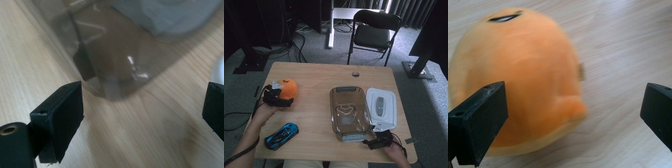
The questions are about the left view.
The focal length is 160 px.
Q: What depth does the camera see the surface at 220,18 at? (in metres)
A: Approximately 0.152m
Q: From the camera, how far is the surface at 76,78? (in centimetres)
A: Approximately 13.4cm
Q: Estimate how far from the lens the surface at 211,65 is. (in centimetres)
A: Approximately 12.5cm
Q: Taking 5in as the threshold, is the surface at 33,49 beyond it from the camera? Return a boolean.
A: True
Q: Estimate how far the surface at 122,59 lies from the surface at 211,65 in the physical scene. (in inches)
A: Approximately 2.9in
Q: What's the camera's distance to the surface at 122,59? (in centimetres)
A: Approximately 13.8cm
